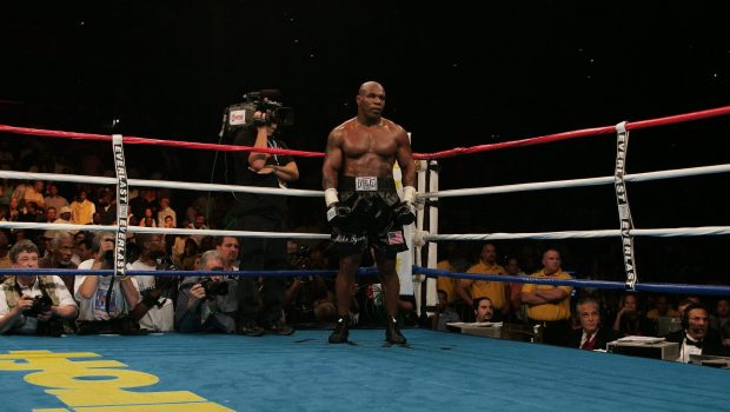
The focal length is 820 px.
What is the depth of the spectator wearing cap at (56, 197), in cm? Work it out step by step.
Edge pixels: (47, 183), (64, 206)
Physical size ≈ 28.0 cm
Size in the image = √((64 - 47)² + (206 - 183)²) = 29 px
Depth = focal length · physical size / size in the image = 820 · 28.0 / 29 = 791.7 cm
